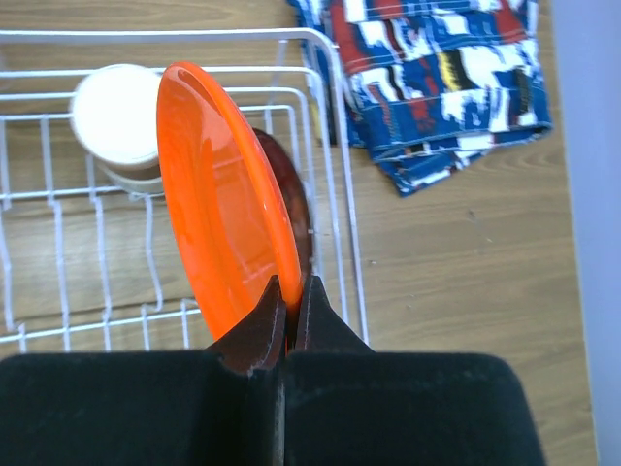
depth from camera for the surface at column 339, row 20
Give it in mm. roughly 335 mm
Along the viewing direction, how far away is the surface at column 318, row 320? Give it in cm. roughly 9.8 cm
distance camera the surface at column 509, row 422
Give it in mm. roughly 31 mm
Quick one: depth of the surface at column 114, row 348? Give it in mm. roughly 325 mm
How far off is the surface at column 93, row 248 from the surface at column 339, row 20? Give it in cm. roughly 29.2 cm
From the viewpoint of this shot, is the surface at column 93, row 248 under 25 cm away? no
